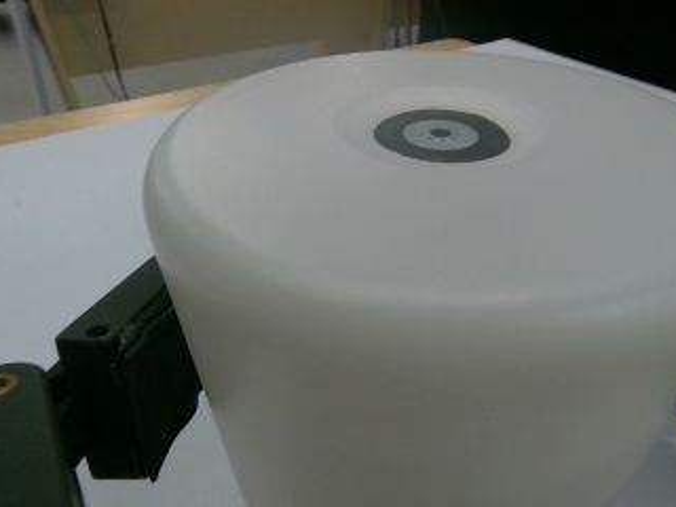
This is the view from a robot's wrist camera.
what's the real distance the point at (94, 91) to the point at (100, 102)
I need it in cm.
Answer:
Approx. 3.8 centimeters
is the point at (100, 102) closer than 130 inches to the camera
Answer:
Yes
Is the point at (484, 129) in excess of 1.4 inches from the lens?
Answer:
Yes
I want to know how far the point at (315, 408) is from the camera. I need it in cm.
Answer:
Approx. 5.0 centimeters
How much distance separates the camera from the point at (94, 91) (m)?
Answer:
Approx. 1.547 meters
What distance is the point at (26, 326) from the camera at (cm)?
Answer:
Approx. 21.2 centimeters
